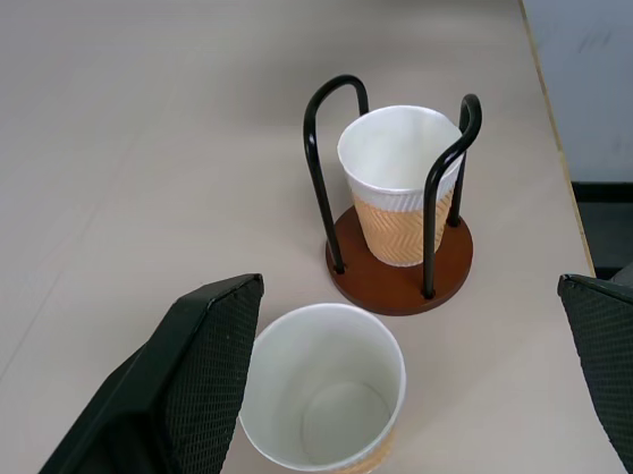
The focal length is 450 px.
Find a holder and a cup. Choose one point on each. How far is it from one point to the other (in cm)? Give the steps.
Holder: pixel (379, 287), depth ≈ 30.4 cm
Cup: pixel (389, 147), depth ≈ 28.6 cm
Gap across the image ≈ 9.1 cm
Depth gap = 30.4 - 28.6 = 1.8 cm
Distance = √(gap across the image² + depth gap²) = √(9.1² + 1.8²) = 9.3 cm
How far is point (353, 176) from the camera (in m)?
0.247
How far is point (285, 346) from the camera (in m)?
0.215
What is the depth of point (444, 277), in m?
0.304
